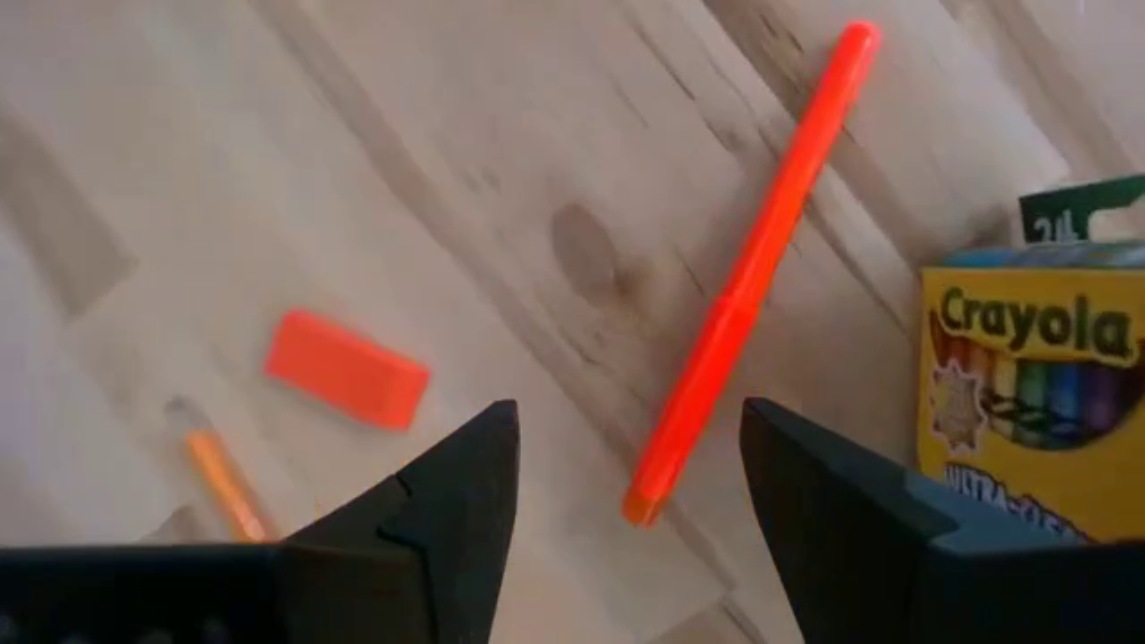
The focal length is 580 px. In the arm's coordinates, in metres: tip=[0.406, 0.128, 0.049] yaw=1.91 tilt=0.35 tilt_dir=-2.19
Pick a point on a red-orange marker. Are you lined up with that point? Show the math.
Red-orange marker: at (734, 312)
Where the gripper would land: (661, 378)
Offset right in the image ≈ 0.019 m
Offset up in the image ≈ 0.019 m
Image right, in the arm's axes = (cos(yaw), sin(yaw)) = (cos(1.91), sin(1.91)) = (-0.333, 0.943)
Image up, in the arm's axes = (-sin(yaw), cos(yaw)) = (-0.943, -0.333)
Move = offset right × image right + offset up × image up = 0.019 × (-0.333, 0.943) + 0.019 × (-0.943, -0.333) = (-0.024, 0.012) m
Goal = tip + move = (0.406, 0.128) + (-0.024, 0.012) = (0.382, 0.140) m
Length of the move = √((-0.024)² + 0.012²) = 0.027 m
Lined up (within 0.02 m)? 0.027 ≥ 0.02, so no
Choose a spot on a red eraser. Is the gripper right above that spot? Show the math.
Red eraser: at (324, 358)
Where the gripper would land: (661, 378)
Offset right in the image ≈ -0.099 m
Offset up in the image ≈ 0.003 m
Image right, in the arm's axes = (cos(yaw), sin(yaw)) = (cos(1.91), sin(1.91)) = (-0.333, 0.943)
Image up, in the arm's axes = (-sin(yaw), cos(yaw)) = (-0.943, -0.333)
Move = offset right × image right + offset up × image up = -0.099 × (-0.333, 0.943) + 0.003 × (-0.943, -0.333) = (0.030, -0.094) m
Goal = tip + move = (0.406, 0.128) + (0.030, -0.094) = (0.436, 0.034) m
Length of the move = √(0.030² + (-0.094)²) = 0.099 m
Lined up (within 0.02 m)? 0.099 ≥ 0.02, so no
